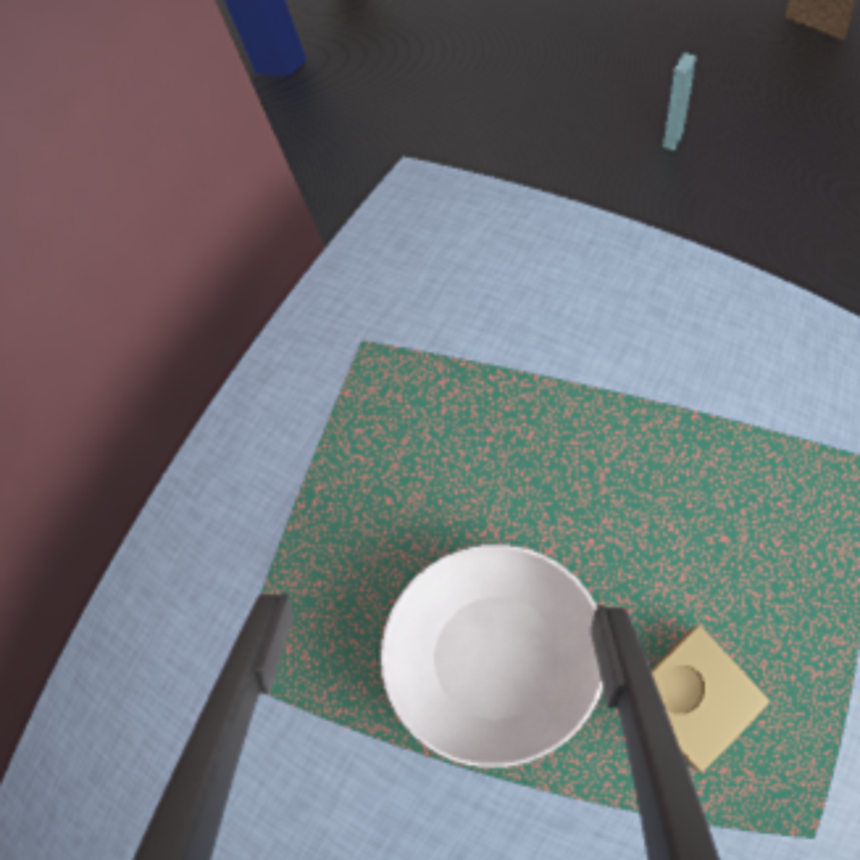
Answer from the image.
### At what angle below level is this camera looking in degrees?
63 deg.

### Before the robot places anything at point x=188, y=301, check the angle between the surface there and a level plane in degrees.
90 deg.

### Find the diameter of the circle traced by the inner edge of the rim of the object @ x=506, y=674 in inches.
5 inches.

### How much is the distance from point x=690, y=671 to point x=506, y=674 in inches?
5 inches.

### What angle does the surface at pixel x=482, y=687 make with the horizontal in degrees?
0 deg.

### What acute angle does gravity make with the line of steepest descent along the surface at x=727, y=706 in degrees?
90 deg.

